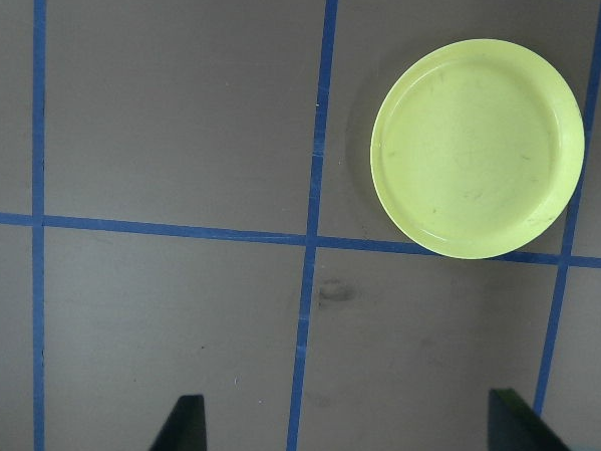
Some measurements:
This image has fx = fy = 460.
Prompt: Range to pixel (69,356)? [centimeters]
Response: 43.7 centimeters

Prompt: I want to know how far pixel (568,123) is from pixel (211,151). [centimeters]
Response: 31.1 centimeters

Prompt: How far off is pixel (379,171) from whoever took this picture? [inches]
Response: 15.9 inches

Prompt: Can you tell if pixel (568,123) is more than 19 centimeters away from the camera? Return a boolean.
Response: True

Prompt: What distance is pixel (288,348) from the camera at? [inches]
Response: 17.3 inches

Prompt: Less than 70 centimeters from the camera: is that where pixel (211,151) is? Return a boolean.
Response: True

